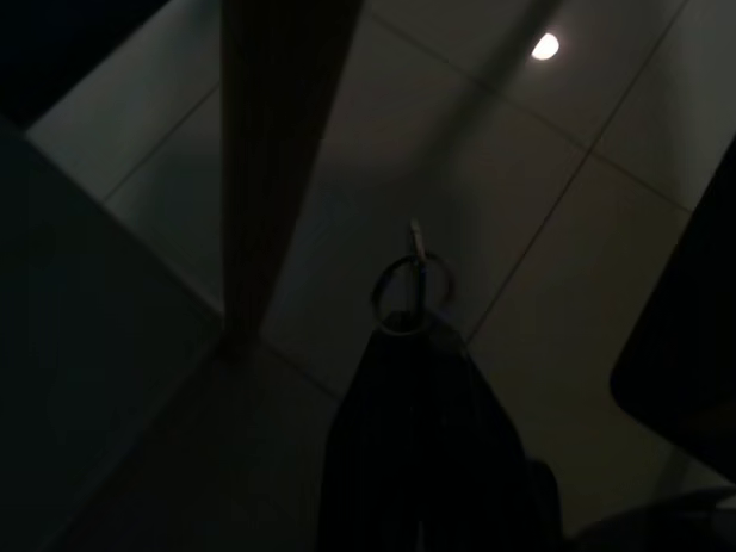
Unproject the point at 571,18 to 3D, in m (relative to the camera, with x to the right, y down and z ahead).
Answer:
(0.384, -0.485, 0.877)

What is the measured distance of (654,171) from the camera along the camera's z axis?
2.639 feet

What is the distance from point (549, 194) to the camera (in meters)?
0.778

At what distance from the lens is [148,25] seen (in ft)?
2.696

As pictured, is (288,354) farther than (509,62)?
No

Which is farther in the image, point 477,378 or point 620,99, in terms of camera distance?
point 620,99

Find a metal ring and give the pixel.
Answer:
(404, 295)

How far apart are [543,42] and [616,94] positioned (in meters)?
0.163

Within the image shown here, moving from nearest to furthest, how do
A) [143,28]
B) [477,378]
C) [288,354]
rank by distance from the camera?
[477,378]
[288,354]
[143,28]

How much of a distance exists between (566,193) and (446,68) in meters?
0.304

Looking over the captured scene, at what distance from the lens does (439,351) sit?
0.086m

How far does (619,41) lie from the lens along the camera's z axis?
2.860ft

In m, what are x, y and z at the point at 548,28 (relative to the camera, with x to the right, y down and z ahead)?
(0.336, -0.462, 0.869)

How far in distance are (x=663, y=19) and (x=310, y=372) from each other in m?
0.931

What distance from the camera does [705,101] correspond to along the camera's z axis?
33.38 inches

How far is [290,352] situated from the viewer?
0.653 m

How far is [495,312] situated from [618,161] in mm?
362

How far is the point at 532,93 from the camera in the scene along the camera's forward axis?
832mm
